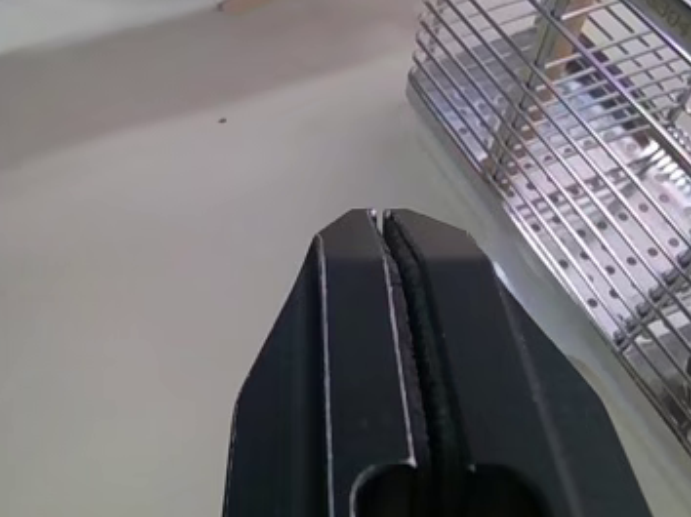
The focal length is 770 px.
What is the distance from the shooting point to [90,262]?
0.299m

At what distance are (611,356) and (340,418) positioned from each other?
247 millimetres

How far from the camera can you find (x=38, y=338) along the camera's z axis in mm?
281

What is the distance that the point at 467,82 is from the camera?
1.131 ft

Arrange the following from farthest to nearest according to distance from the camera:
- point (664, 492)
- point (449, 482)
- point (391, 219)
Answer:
point (664, 492)
point (391, 219)
point (449, 482)

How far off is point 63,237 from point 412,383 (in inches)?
10.48

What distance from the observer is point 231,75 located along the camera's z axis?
1.174 feet

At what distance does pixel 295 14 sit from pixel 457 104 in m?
0.100

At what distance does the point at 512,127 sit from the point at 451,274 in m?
0.216

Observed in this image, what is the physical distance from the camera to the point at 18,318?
0.284 metres

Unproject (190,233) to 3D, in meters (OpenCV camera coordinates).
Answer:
(-0.063, -0.010, 0.309)

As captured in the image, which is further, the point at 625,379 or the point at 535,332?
the point at 625,379

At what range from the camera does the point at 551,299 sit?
30.4cm

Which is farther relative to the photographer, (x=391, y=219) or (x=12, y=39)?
(x=12, y=39)

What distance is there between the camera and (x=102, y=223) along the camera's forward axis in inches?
12.17

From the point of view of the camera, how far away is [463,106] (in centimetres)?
34.4

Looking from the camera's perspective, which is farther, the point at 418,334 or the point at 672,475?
the point at 672,475

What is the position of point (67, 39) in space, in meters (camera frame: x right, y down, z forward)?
(-0.138, -0.108, 0.364)

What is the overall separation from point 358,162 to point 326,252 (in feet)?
0.844

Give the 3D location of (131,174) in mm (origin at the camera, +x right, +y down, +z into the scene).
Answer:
(-91, -36, 323)

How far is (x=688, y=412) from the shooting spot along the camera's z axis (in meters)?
0.272

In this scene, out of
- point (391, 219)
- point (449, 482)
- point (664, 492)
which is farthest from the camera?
point (664, 492)
